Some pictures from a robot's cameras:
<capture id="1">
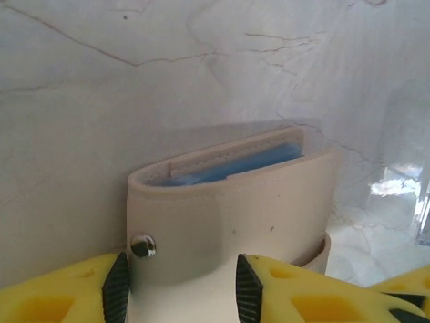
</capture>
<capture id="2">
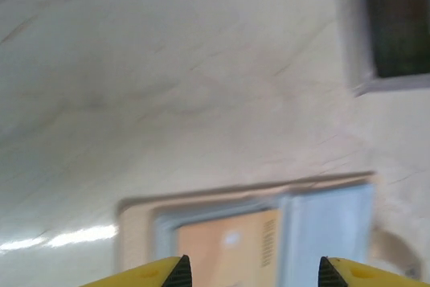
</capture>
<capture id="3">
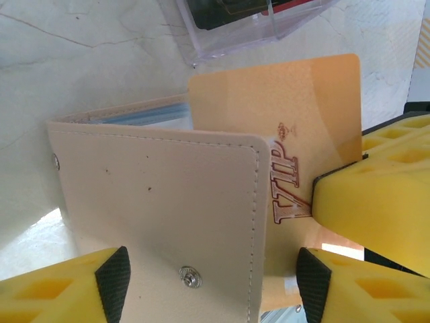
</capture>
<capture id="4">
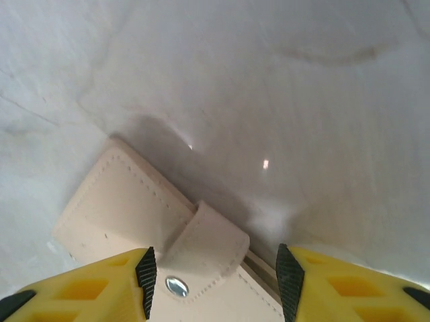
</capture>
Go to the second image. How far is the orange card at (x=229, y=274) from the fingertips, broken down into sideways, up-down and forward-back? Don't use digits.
One centimetre left / five centimetres down / four centimetres forward.
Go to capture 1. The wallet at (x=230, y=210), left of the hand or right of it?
Right.
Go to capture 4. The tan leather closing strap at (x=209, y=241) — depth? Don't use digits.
Nine centimetres.
